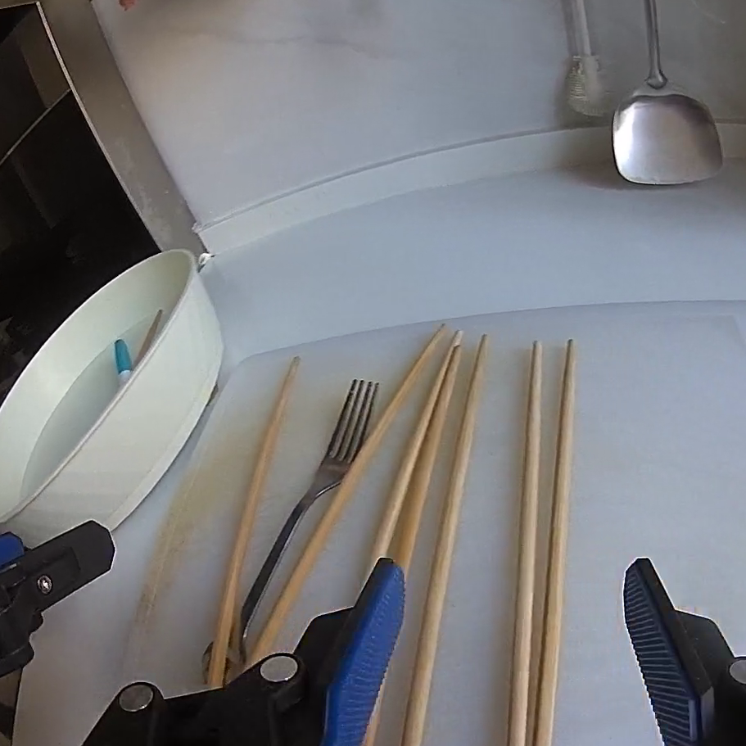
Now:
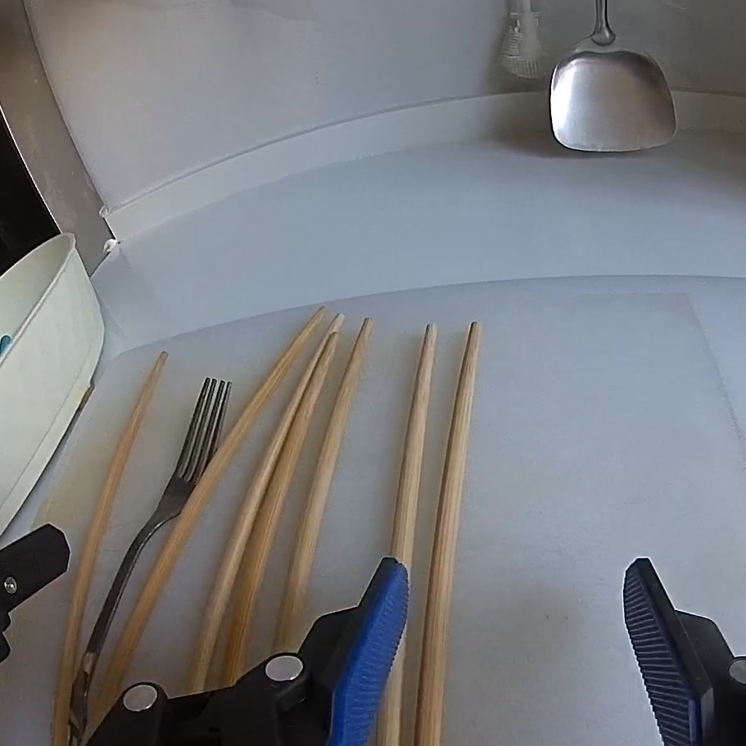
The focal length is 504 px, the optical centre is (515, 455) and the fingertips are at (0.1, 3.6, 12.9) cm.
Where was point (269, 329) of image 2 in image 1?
[396, 340]
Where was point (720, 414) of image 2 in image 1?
out of view
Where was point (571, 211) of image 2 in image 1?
[637, 241]
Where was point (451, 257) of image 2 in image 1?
[542, 283]
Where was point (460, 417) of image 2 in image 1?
[566, 416]
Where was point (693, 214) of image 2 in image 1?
[738, 243]
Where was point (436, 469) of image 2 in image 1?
[550, 459]
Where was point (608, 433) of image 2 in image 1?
[674, 426]
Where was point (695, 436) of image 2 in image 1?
[738, 428]
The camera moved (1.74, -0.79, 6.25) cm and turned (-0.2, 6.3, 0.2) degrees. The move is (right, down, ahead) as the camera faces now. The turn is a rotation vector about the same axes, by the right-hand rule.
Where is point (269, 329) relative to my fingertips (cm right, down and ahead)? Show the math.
In image 1: (396, 340)
Lens distortion: too large to triangulate
Depth ≈ 22.5 cm
Right of the camera ≈ -12.3 cm
Down from the camera ≈ -6.3 cm
From the fingertips = (right, down, depth) − fingertips = (-12.3, -6.3, 22.5) − (0.1, 3.6, 12.9) = (-12.4, -9.9, 9.6) cm
Between the fingers? no
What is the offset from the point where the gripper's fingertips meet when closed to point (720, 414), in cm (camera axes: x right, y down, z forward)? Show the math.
In image 1: out of view, so can't triangulate
Depth ≈ 17.2 cm
Right of the camera ≈ 7.5 cm
Down from the camera ≈ -1.5 cm
From the fingertips = (right, down, depth) − fingertips = (7.5, -1.5, 17.2) − (0.1, 3.6, 12.9) = (7.4, -5.1, 4.3) cm
Between the fingers? no
